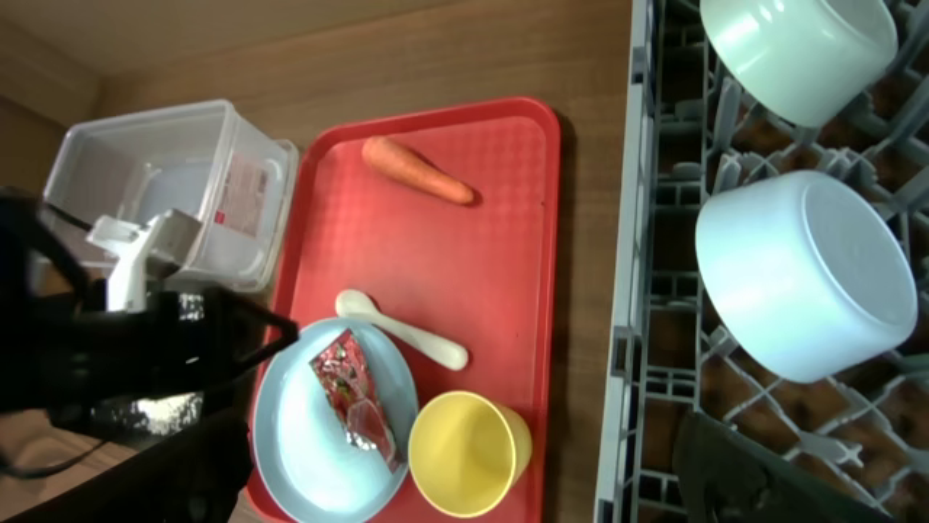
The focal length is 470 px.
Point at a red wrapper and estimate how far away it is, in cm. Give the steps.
Pixel: (340, 363)
Edges: (330, 344), (391, 471)
Apparent size = sqrt((391 - 330)^2 + (471 - 344)^2) = 141 px
Real size ≈ 13.0 cm
Distance = focal length * real size / apparent size = 470 * 13.0 / 141 = 43.3 cm
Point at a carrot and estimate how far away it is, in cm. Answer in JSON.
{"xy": [388, 157], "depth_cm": 46.2}
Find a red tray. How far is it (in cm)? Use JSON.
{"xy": [450, 262], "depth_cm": 44.1}
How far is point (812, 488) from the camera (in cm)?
6.2
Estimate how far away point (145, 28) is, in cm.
66.9
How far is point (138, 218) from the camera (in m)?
0.667
